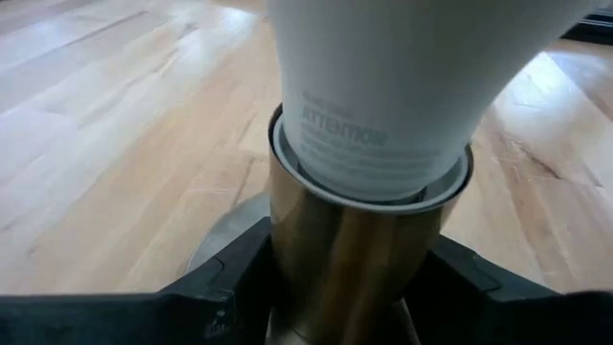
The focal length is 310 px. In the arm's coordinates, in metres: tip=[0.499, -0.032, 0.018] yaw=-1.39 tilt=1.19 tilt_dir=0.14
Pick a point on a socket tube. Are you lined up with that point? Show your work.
Socket tube: at (354, 259)
Going straight down, the gripper lands at: (327, 270)
Error right in the image: about -0.004 m
Error up in the image: about -0.033 m, after correcting for the viewing angle (in raw pixels, the point is above the landing spot)
Image right, in the arm's axes = (cos(yaw), sin(yaw)) = (cos(-1.39), sin(-1.39)) = (0.180, -0.984)
Image up, in the arm's axes = (-sin(yaw), cos(yaw)) = (0.984, 0.180)
Move = error right * image right + error up * image up = -0.004 * (0.180, -0.984) + (-0.033) * (0.984, 0.180) = (-0.033, -0.002) m
Target = tip + move = (0.499, -0.032) + (-0.033, -0.002) = (0.466, -0.034) m
Length of the move = sqrt((-0.033)^2 + (-0.002)^2) = 0.033 m
Lined up (within 0.02 m)? 0.033 >= 0.02, so no
